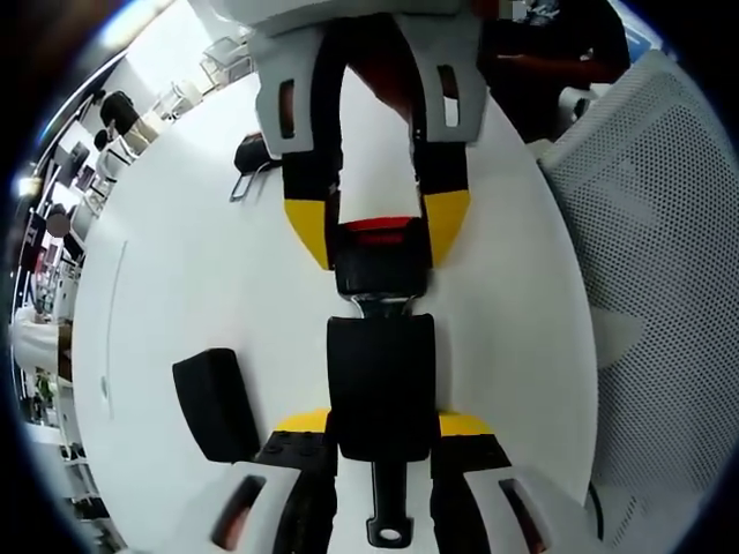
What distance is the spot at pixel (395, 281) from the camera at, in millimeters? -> About 121 mm.
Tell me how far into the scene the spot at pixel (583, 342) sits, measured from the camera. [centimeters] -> About 11.7 cm.
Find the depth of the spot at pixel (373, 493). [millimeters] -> About 105 mm.
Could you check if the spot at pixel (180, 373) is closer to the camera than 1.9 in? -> No.
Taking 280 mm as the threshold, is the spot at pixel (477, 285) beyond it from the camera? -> No.
